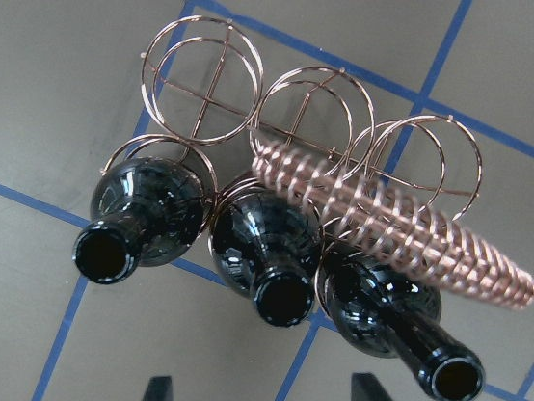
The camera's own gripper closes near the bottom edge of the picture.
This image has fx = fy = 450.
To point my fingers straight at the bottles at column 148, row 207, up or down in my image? Shift up, then it points at the bottles at column 148, row 207.
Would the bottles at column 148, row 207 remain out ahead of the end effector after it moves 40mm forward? yep
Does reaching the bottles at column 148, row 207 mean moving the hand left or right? Left.
